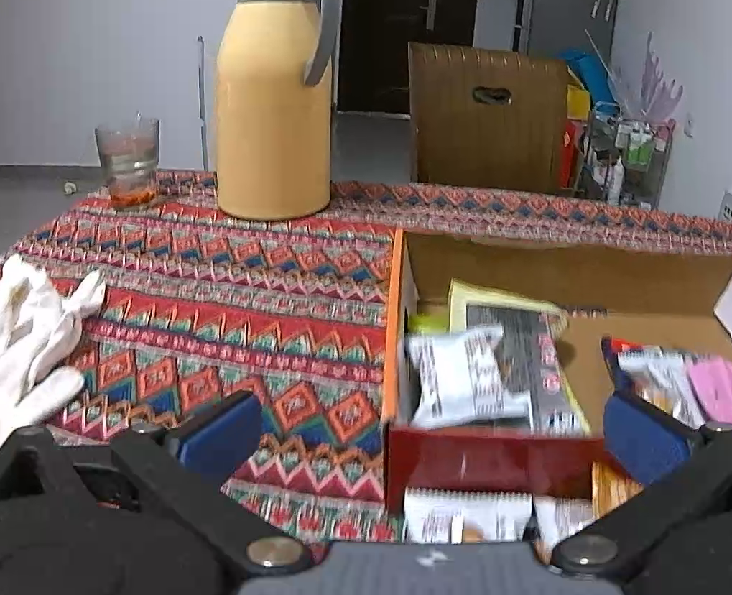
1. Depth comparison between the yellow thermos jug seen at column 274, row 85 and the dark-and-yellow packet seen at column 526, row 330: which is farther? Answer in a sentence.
That would be the yellow thermos jug.
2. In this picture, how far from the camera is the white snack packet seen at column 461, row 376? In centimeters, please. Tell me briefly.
Roughly 28.5cm.
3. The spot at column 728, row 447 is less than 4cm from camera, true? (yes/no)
no
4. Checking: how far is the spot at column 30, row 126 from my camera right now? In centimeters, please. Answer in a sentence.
I'd say 281.1cm.
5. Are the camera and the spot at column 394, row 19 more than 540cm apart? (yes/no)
no
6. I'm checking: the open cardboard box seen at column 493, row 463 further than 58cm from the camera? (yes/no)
no
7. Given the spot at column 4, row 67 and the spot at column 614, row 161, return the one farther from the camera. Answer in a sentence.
The spot at column 4, row 67, it's more distant.
